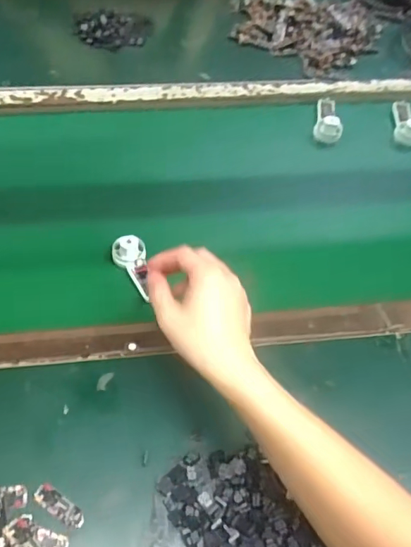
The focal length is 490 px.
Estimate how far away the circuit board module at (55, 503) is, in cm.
43.9
